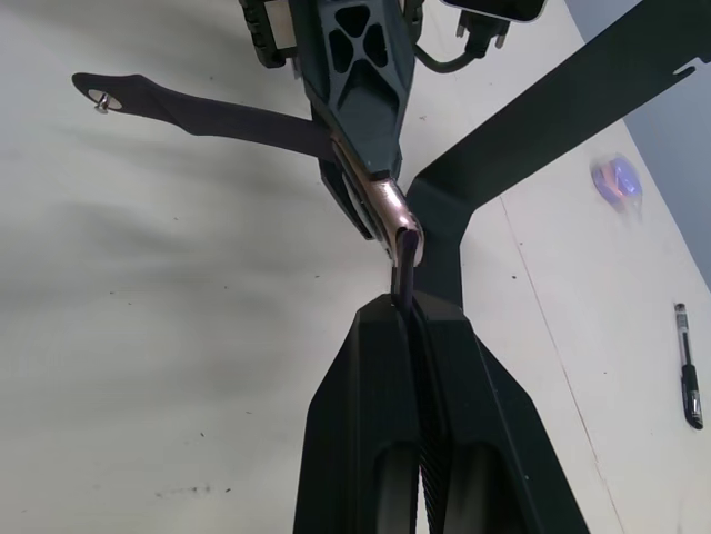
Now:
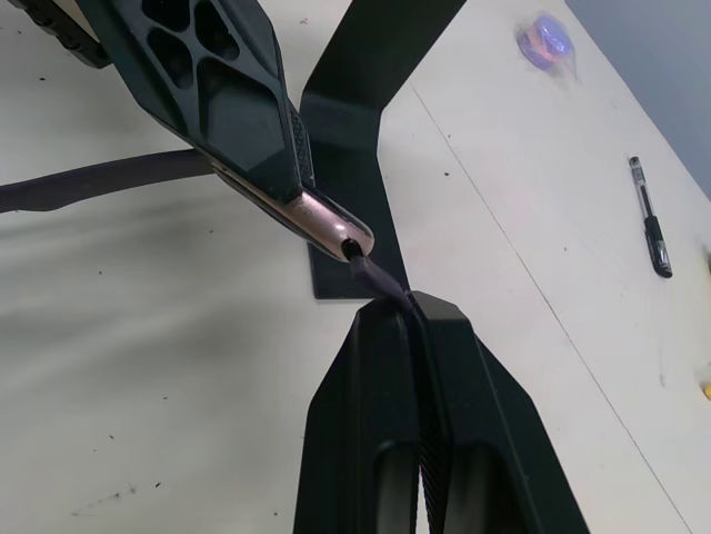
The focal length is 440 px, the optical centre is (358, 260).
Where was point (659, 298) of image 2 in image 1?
[687, 447]
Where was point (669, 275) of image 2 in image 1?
[699, 427]
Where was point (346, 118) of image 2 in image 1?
[443, 207]
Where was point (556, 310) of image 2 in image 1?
[588, 431]
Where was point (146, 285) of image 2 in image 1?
[256, 308]
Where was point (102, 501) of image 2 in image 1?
[183, 491]
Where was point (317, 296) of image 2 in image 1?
hidden
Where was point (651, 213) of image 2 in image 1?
[690, 361]
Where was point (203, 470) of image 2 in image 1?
[267, 489]
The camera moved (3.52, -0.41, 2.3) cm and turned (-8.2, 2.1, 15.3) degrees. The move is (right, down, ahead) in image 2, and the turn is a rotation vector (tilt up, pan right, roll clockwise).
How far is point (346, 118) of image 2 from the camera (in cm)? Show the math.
Same point in image 1: (443, 207)
Lens distortion: small
Corrected for the turn = (443, 207) rotated by (8.2, -2.1, -15.3) degrees = (403, 124)
Parallax in x = 403 - 346 = 57 px
Pixels from centre = 403 - 358 = 45 px
Depth = (focal length * move right - pixels from centre * move ahead) / parallax = (440 * 3.52 - 45 * 2.3) / 57 = (1548.8 - 103.5) / 57 = 1445.3 / 57 = 25.4 cm
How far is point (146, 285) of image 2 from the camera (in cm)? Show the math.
Same point in image 1: (256, 308)
Lens distortion: small
Corrected for the turn = (256, 308) rotated by (8.2, -2.1, -15.3) degrees = (248, 273)
Parallax in x = 248 - 146 = 102 px
Pixels from centre = 248 - 358 = -110 px
Depth = (focal length * move right - pixels from centre * move ahead) / parallax = (440 * 3.52 - (-110) * 2.3) / 102 = (1548.8 - (-253)) / 102 = 1801.8 / 102 = 17.7 cm
